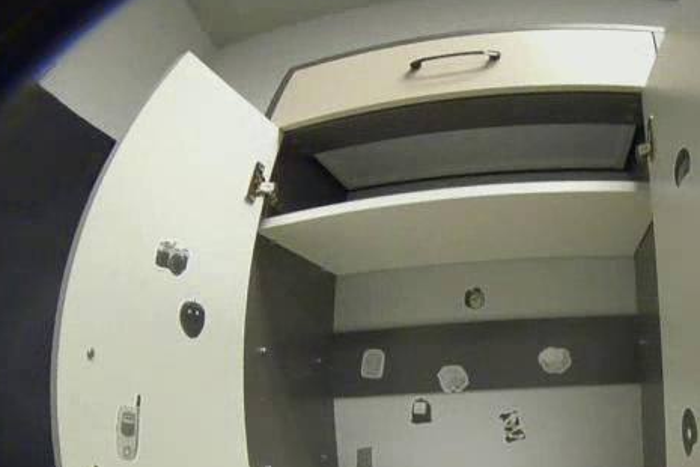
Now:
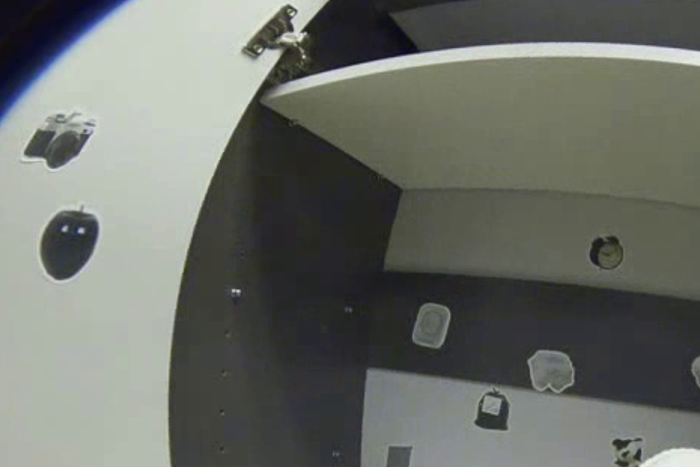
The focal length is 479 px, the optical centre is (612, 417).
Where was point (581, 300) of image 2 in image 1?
[465, 331]
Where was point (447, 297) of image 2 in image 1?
[380, 343]
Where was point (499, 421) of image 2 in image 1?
[426, 417]
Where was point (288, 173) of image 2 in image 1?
[274, 275]
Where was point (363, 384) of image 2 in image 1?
[333, 410]
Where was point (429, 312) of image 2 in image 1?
[370, 355]
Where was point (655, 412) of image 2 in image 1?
[522, 392]
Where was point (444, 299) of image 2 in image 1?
[378, 345]
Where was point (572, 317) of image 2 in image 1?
[461, 342]
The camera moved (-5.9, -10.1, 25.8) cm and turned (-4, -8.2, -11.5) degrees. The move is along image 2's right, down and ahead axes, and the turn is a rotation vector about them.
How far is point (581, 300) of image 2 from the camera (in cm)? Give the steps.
Same point in image 1: (465, 331)
Lens distortion: too large to triangulate
Depth by eye: about 43.5 cm
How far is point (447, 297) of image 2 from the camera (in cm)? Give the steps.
Same point in image 1: (380, 343)
Lens distortion: too large to triangulate
Depth by eye: about 44.1 cm
